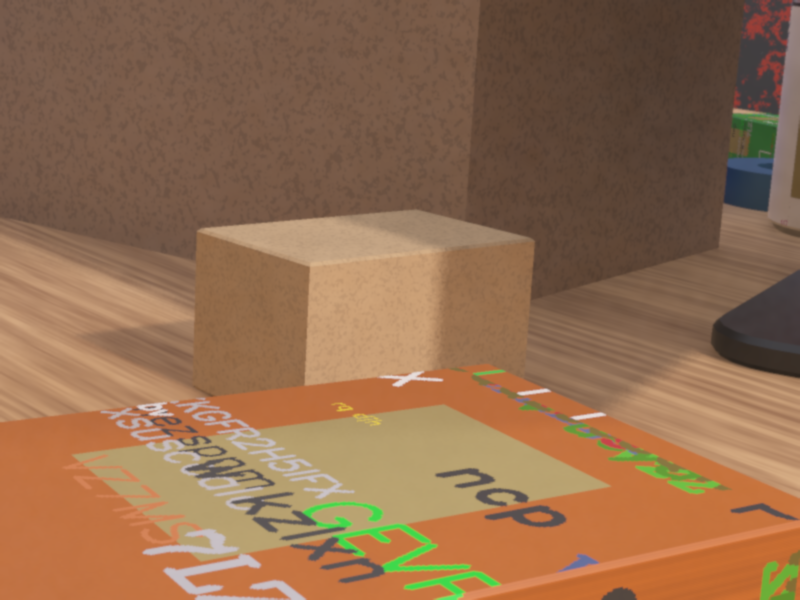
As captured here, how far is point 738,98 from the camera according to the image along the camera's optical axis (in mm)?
3152

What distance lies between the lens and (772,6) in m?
3.11

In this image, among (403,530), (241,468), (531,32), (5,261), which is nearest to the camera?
(403,530)

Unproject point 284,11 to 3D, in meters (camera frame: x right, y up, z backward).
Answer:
(-0.040, 0.100, -0.532)

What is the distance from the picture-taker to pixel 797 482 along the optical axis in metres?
0.37

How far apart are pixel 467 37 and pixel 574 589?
0.992 feet

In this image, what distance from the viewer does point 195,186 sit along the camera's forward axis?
0.57m

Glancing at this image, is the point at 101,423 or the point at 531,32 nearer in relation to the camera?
the point at 101,423

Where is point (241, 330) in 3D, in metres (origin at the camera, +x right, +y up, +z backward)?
(-0.041, -0.008, -0.394)

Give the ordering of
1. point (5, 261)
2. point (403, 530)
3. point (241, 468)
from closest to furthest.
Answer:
point (403, 530)
point (241, 468)
point (5, 261)

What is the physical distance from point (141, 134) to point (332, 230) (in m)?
0.19

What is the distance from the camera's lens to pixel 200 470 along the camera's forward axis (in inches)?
9.61

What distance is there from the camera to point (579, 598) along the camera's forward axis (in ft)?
0.70

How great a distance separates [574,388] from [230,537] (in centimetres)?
23.0

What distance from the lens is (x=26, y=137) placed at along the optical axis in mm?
623

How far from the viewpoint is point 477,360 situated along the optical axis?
0.41 metres

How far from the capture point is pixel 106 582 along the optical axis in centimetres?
20.0

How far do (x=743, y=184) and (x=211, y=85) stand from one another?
0.33m

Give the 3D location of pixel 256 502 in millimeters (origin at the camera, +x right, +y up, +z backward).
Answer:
(-22, -31, -232)

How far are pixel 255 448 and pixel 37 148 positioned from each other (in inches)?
15.49

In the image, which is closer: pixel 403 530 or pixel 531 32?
pixel 403 530

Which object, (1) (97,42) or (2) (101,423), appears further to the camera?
(1) (97,42)

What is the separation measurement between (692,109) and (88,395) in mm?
313
